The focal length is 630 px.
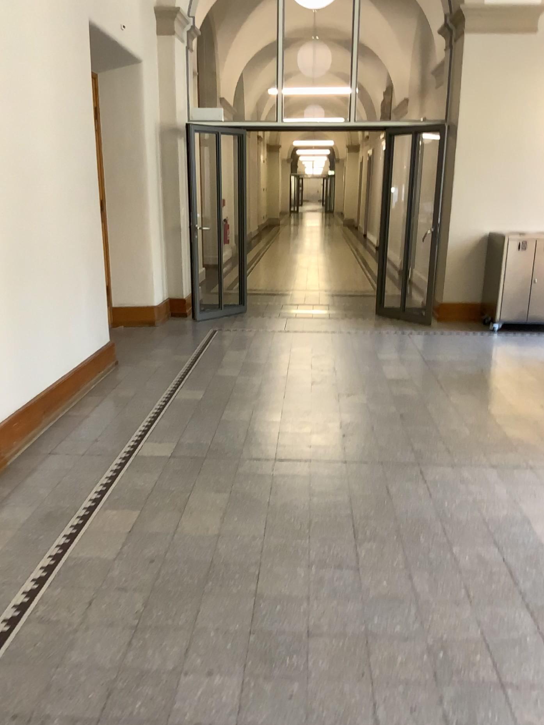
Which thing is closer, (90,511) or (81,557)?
(81,557)

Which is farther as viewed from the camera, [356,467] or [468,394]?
[468,394]

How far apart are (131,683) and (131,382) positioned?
306cm

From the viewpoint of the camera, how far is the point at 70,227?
4350 millimetres

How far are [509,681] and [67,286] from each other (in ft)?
11.6

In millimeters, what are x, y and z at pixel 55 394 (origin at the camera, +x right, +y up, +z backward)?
(-1435, -211, -4148)

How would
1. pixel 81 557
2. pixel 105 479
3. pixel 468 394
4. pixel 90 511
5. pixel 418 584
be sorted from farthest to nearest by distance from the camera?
pixel 468 394, pixel 105 479, pixel 90 511, pixel 81 557, pixel 418 584

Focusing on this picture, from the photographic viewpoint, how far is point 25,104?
3.66 meters

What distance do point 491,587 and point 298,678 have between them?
34.5 inches

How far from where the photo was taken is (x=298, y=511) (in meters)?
2.96

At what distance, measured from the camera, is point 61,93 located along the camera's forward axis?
4160 mm

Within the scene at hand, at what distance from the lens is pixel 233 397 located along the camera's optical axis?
4.52 metres

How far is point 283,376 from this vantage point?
4967 millimetres

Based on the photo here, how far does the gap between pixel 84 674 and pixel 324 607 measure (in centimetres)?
85

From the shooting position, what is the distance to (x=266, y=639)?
213 centimetres

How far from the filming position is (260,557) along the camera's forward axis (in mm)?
2600

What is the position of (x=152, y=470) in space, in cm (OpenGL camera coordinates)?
(-65, -58, -338)

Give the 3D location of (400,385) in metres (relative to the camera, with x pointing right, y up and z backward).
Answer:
(0.98, -0.18, -4.75)

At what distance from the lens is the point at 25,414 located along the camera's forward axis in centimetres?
372

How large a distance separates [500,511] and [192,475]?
1542 millimetres

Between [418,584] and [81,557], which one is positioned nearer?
[418,584]

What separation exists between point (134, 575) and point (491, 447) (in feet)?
7.29

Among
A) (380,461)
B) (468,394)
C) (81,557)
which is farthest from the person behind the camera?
(468,394)
